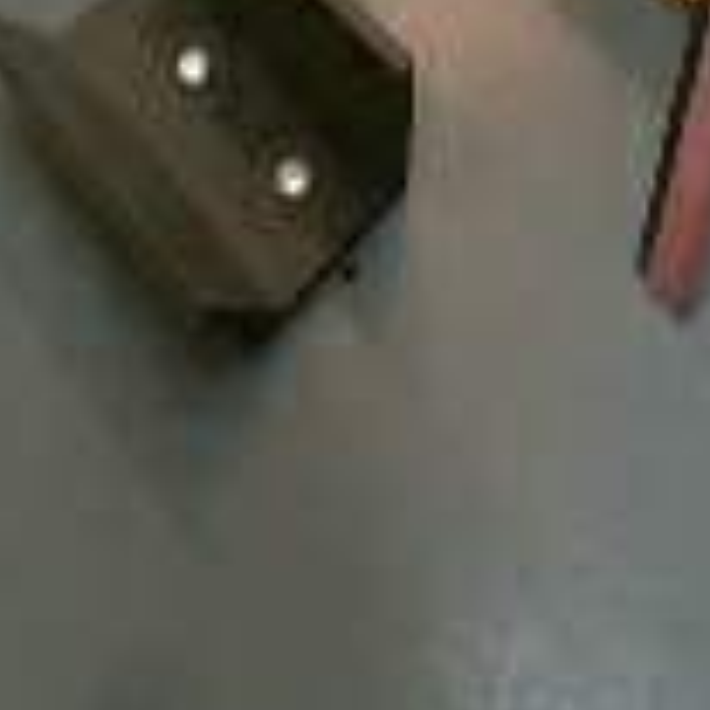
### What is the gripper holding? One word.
Nothing

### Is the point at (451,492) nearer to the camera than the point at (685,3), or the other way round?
point at (451,492)

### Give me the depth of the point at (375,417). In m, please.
0.327

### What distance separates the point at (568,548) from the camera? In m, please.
0.310

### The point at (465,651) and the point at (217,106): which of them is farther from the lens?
point at (217,106)

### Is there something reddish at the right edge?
Yes, a reddish strip with a dark edge is partly in view there.

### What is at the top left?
It is a dark, angular channel-shaped piece with two round, shiny spots that look like screw heads.

